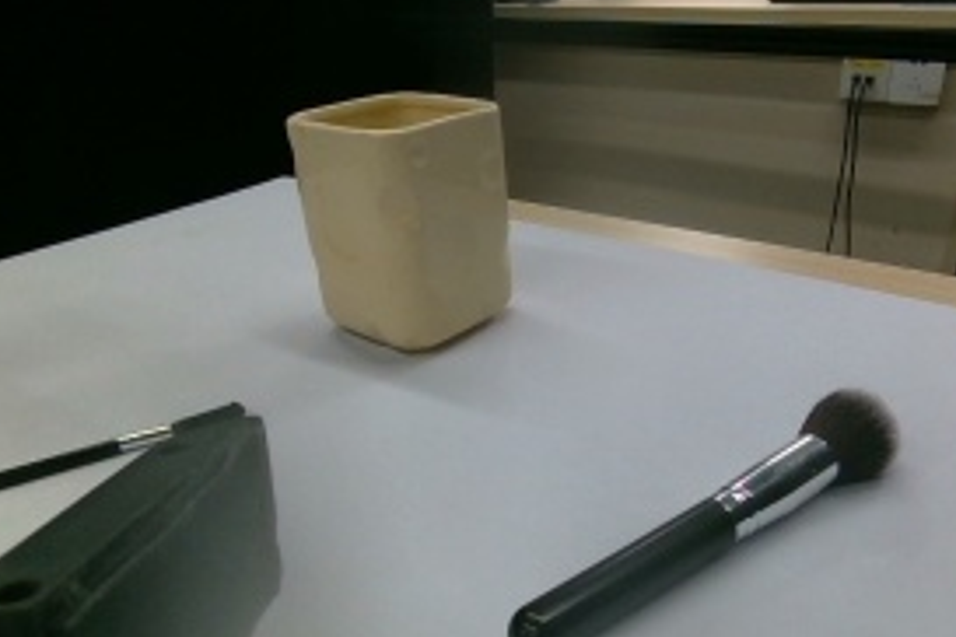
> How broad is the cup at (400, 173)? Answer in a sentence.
From the image, the width of the cup at (400, 173) is estimated at 9.6 cm.
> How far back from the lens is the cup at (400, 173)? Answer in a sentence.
Measured from the camera, the cup at (400, 173) is 32.8 cm away.
